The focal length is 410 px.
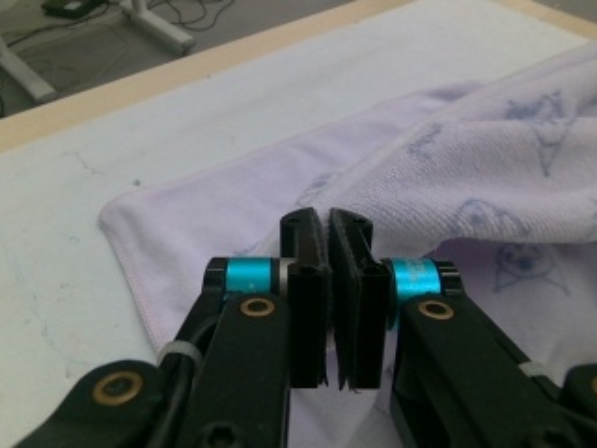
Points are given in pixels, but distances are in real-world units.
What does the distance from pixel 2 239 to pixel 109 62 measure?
1625 mm

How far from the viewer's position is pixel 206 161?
308 mm

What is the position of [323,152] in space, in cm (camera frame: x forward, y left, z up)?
(32.1, -2.0, 5.7)

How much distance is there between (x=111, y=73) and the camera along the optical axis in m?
1.560

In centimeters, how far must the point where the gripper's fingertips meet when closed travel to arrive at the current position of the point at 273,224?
15.8

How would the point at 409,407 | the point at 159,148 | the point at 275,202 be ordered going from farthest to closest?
the point at 159,148 → the point at 275,202 → the point at 409,407

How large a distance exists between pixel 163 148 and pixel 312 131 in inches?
4.79

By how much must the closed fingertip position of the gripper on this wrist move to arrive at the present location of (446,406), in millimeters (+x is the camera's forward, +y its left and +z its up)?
(-56, -16, -18)

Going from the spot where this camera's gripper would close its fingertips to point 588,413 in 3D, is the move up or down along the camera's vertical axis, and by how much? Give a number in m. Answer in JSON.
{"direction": "down", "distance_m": 0.017}

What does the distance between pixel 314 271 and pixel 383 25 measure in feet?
1.563

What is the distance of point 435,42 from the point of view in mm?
460

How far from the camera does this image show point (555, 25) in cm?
50.6

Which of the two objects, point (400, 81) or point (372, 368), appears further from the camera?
point (400, 81)

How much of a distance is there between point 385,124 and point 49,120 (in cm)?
29.1

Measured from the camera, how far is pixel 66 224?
0.260 meters

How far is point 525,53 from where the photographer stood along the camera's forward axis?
0.453m

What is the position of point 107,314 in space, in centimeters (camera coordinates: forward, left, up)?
(22.1, 10.7, -5.0)

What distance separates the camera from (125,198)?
0.277 m

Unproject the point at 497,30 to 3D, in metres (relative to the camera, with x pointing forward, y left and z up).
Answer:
(0.488, -0.236, 0.230)

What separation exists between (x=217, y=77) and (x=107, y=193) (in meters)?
0.170

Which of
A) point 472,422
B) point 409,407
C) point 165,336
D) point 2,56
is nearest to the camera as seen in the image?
point 472,422

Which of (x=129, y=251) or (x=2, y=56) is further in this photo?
(x=2, y=56)

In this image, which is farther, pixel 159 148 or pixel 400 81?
pixel 400 81

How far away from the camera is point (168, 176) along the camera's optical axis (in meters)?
0.295

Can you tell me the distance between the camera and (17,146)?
309mm

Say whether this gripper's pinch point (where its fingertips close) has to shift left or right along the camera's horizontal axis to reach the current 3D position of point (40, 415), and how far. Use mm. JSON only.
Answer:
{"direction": "left", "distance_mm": 128}

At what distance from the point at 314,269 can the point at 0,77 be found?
1.881 m
